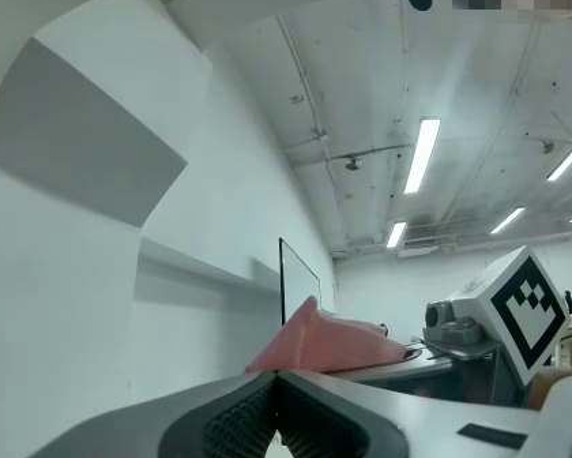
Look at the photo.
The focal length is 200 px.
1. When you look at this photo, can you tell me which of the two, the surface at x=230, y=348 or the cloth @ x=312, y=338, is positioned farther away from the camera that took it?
the surface at x=230, y=348
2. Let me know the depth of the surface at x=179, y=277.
72.6cm
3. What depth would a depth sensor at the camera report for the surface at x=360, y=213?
412.9cm
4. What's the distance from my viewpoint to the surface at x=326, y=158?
240.3cm
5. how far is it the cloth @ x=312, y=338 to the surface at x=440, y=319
11.0cm
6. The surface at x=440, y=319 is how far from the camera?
13.8cm
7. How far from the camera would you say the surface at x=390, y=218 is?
440.4cm
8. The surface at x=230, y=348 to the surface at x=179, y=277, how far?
49.3cm
